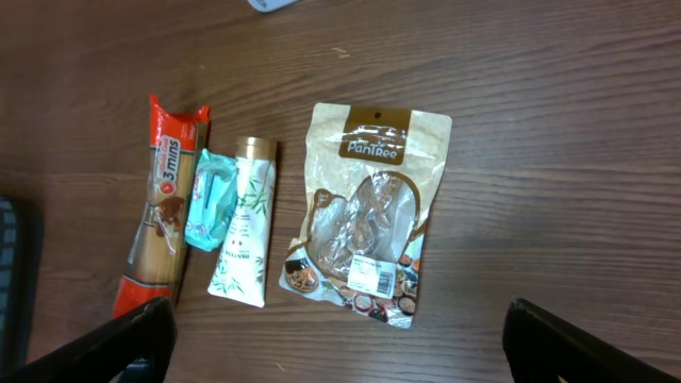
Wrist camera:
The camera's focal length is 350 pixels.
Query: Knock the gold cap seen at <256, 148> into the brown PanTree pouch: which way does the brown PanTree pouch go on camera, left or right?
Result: Right.
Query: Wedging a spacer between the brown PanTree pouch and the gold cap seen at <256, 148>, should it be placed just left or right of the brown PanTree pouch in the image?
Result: Left.
